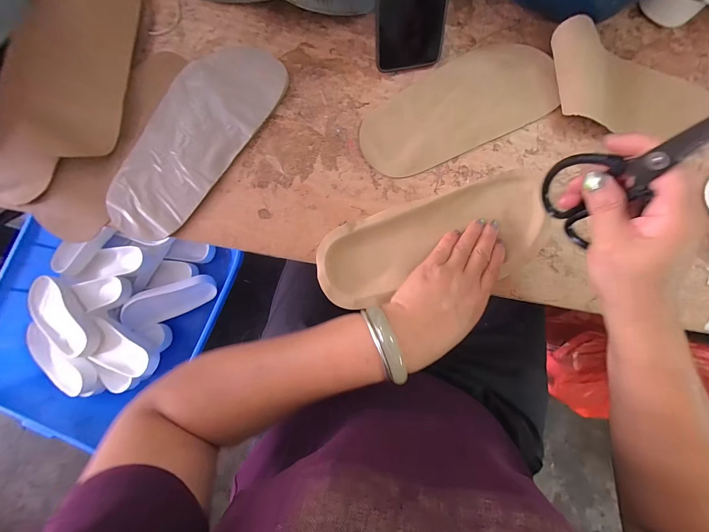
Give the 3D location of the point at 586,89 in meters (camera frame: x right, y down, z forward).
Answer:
(0.271, -0.206, 0.352)

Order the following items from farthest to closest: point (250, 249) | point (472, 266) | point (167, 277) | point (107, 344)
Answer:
1. point (167, 277)
2. point (107, 344)
3. point (250, 249)
4. point (472, 266)

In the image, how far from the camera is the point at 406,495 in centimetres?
17.6

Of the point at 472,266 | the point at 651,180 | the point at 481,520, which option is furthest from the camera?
the point at 472,266

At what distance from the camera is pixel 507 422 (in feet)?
1.218

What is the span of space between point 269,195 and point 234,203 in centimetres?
4.1

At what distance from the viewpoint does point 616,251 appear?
22.0 cm

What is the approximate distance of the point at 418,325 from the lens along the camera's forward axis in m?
0.250

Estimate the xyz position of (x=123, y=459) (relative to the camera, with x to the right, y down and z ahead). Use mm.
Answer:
(-169, 141, 220)

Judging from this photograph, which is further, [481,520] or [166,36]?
[166,36]

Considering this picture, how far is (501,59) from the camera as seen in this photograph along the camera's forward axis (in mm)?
367

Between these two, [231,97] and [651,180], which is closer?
[651,180]

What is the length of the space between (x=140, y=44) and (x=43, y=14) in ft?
0.379

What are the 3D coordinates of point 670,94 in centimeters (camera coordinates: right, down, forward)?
(39.1, -21.2, 37.2)

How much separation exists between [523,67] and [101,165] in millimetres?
508

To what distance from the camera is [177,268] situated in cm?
89.4

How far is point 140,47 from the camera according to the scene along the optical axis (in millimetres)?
361

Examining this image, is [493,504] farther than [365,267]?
No

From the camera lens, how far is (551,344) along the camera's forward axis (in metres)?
0.870

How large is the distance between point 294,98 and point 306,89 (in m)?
0.019

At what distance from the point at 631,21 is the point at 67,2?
69.8cm

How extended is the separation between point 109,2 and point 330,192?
35.6cm

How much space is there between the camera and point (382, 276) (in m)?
0.308
